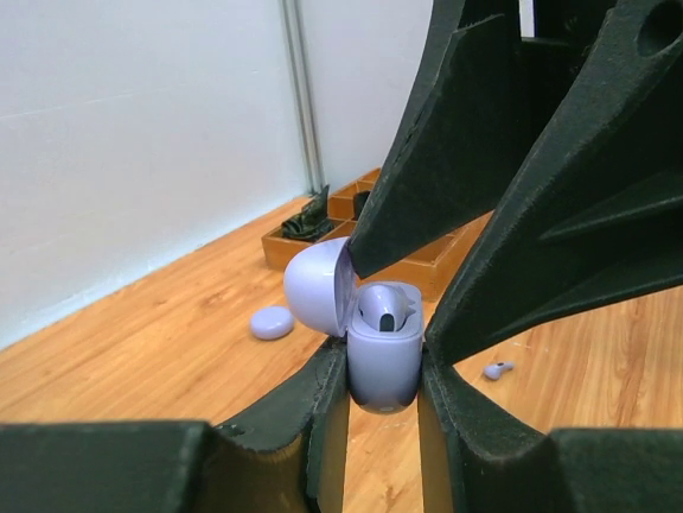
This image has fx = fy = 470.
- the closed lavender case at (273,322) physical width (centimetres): 4.7
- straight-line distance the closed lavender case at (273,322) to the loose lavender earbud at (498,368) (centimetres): 24.8
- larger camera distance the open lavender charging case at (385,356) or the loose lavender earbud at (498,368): loose lavender earbud
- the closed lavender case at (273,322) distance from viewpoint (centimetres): 51.6
